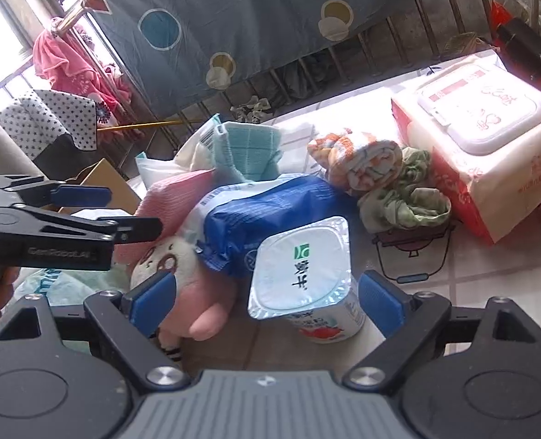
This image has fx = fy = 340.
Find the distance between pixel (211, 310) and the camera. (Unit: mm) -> Approx. 238mm
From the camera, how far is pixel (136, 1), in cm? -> Approx. 126.4cm
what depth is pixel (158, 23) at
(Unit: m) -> Approx. 1.334m
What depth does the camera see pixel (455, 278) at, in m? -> Approx. 0.205m
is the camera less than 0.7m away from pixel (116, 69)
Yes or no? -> No
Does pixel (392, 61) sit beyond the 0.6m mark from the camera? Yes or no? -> Yes
